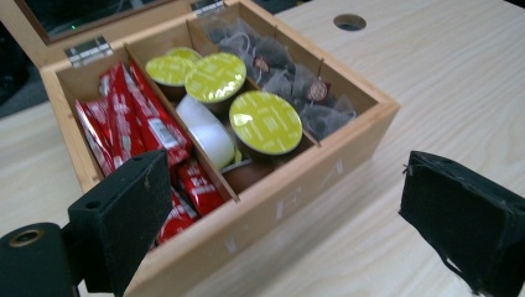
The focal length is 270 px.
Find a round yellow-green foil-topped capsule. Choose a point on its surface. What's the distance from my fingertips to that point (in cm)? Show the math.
Where the fingertips would meet: pixel (285, 166), depth ≈ 11.4 cm
Round yellow-green foil-topped capsule: pixel (265, 120), depth ≈ 18.9 cm
Forward = object depth - fingertip depth = 18.9 - 11.4 = 7.5 cm
Right of the fingertips ≈ -0.8 cm
Down from the fingertips ≈ -2.7 cm
Total distance = √(forward² + right² + down²) = √(7.5² + (-0.8)² + (-2.7)²) = 8.0 cm
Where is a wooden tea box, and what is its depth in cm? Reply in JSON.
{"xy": [162, 27], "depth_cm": 28.7}
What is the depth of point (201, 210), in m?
0.20
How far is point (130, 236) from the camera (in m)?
0.07
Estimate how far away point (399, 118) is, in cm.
30.2
